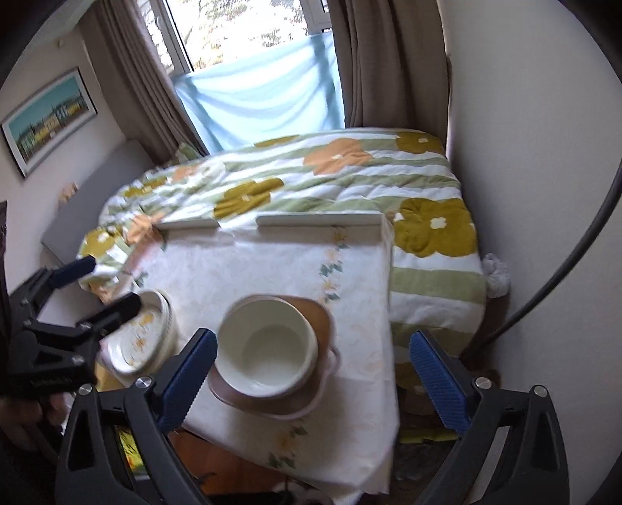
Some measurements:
[request] So how far away from us is the spot at pixel (212,80) in this picture (metres)? A rough figure will do.
[reply] Around 1.10 m
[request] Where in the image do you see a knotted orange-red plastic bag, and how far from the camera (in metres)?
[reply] This image doesn't seem to have a knotted orange-red plastic bag in it.
[request] The spot at pixel (317,129) vs the spot at pixel (166,223): how much deeper into the scene is the first (metres)? A rough figure will do.
[reply] Around 0.80 m
[request] Please report the distance between the lens and the plate seen at (311,310). [metres] A rough figure will do.
[reply] Around 0.26 m
